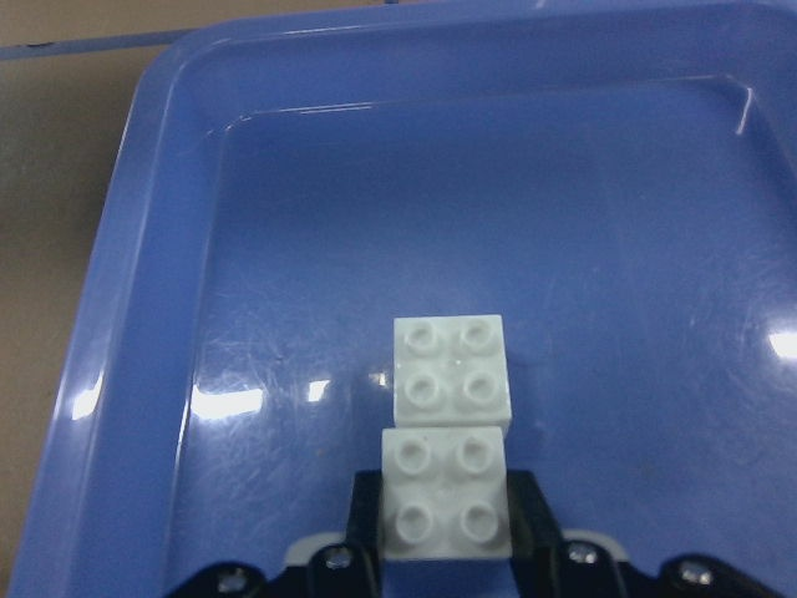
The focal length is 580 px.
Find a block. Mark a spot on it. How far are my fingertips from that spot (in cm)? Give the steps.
Where the fingertips would meet: pixel (444, 511), depth ~ 16.0 cm
Block: pixel (443, 474), depth ~ 14.5 cm
Forward = object depth - fingertip depth = 14.5 - 16.0 = -1.5 cm
Right of the fingertips ~ -0.1 cm
Down from the fingertips ~ -1.5 cm
Total distance = sqrt(forward**2 + right**2 + down**2) = sqrt((-1.5)**2 + (-0.1)**2 + (-1.5)**2) = 2.1 cm
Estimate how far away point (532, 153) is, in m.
0.224
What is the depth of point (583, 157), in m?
0.221
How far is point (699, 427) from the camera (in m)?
0.167
